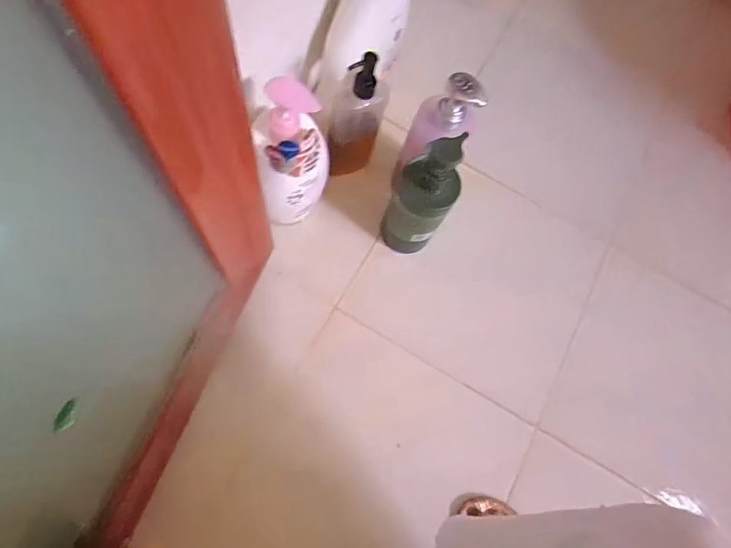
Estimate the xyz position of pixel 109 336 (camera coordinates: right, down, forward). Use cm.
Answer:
(-31.2, 7.6, 55.3)

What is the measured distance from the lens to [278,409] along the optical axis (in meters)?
0.594

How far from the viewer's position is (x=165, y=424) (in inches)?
18.20

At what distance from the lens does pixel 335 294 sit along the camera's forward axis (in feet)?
2.032

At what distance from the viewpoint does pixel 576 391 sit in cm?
96.0

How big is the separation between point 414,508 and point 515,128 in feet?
2.941

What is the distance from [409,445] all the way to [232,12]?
558 millimetres

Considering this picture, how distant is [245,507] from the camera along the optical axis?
0.554m

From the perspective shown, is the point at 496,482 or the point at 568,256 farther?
the point at 568,256

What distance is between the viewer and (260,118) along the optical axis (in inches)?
19.84

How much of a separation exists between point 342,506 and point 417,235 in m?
0.346

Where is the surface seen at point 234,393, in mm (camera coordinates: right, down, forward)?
(-168, 152, 587)

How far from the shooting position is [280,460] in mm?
579

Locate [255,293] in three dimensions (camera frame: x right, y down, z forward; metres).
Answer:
(-0.144, 0.025, 0.604)

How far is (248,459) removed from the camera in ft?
1.877

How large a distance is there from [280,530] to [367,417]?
16.8 centimetres

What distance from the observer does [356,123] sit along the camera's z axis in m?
0.595

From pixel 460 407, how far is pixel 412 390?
6.4cm

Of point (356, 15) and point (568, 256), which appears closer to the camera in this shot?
point (356, 15)

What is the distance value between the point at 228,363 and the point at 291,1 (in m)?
0.447
